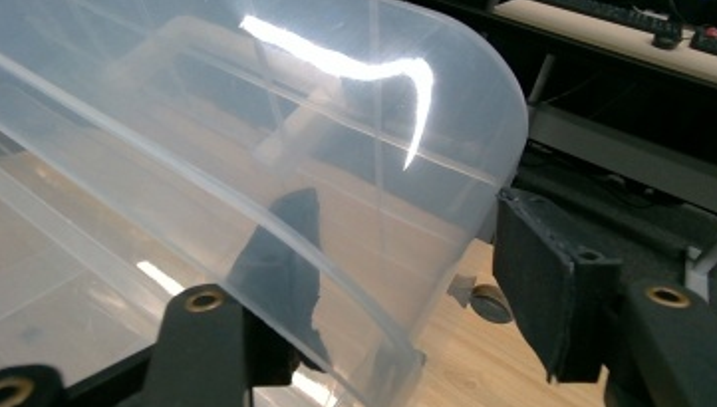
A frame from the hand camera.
### The spot at pixel (632, 132) — depth? Tell me briefly.
It's 1.60 m away.

### Determine whether the spot at pixel (712, 54) is positioned farther from the camera than the spot at pixel (539, 161). Write 1 for yes and 0 for no.
0

### How far are the spot at pixel (557, 171) and the spot at pixel (654, 36) from each other? Tell me briefly.
Estimated: 0.95 m.

### Kindly provide the distance between the spot at pixel (632, 132) and the spot at pixel (539, 161). Tell me briefly.
I get 0.47 m.

